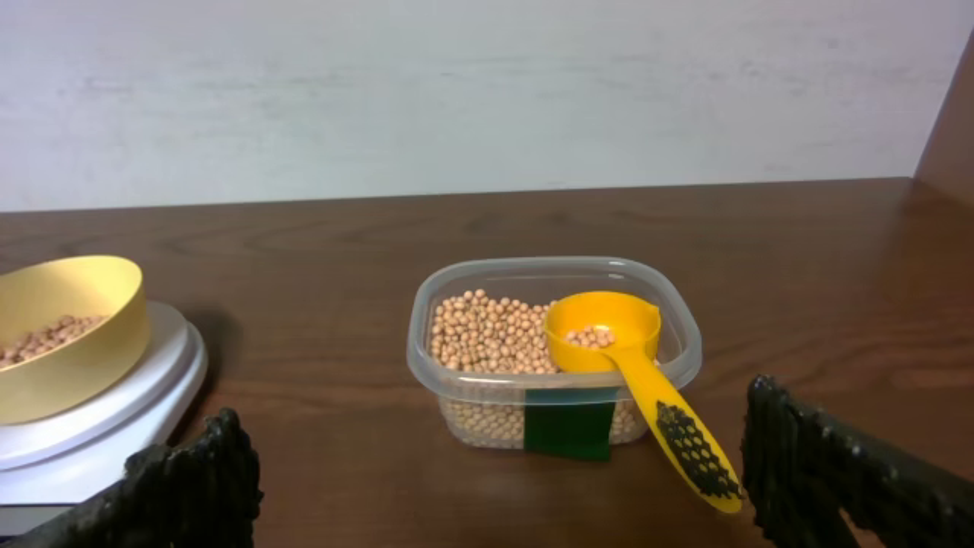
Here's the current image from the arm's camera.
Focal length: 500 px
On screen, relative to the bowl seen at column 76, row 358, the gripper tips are lower.
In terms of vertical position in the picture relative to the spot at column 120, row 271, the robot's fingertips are further down.
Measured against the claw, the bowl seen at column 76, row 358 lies left.
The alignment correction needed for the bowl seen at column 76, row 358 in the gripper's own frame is 8.5 inches to the left and 3.1 inches down.
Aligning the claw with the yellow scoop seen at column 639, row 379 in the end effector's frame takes 2.8 inches to the right and 2.7 inches down.
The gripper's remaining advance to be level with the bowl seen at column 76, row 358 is 5.6 inches.
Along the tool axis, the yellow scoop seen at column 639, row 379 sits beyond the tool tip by 4.6 inches.
